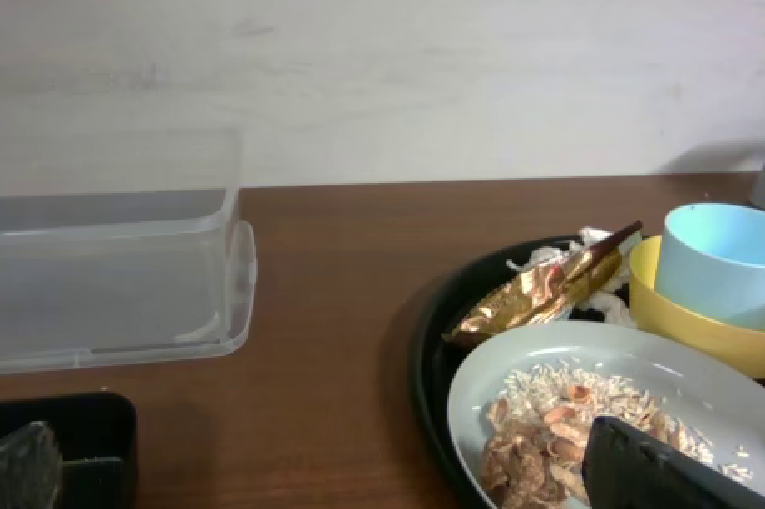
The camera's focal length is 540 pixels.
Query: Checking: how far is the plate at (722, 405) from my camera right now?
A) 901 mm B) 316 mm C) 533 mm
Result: B
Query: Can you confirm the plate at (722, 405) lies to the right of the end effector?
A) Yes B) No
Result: A
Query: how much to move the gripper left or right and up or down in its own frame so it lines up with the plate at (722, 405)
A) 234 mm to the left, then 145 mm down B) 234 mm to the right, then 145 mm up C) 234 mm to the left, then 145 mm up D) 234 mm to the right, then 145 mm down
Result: D
